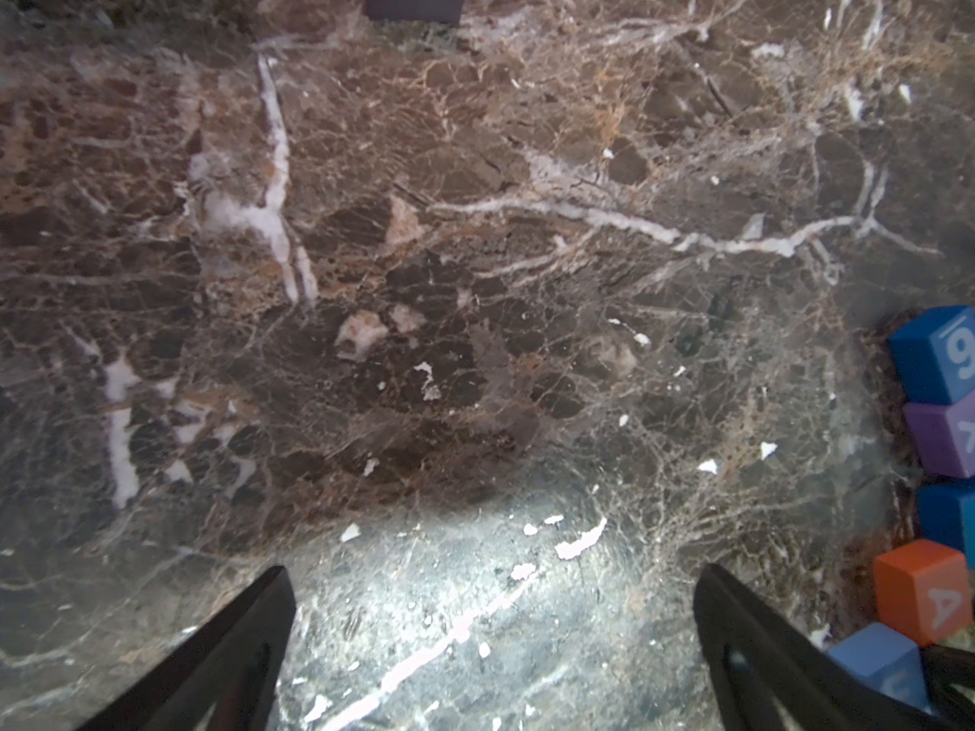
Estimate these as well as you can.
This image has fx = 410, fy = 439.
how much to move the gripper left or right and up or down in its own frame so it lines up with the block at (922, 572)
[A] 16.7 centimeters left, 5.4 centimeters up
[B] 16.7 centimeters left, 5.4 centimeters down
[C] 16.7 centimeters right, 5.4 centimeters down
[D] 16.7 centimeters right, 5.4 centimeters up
[C] 16.7 centimeters right, 5.4 centimeters down
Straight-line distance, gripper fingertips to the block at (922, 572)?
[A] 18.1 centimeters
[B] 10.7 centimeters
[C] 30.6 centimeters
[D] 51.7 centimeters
[A] 18.1 centimeters
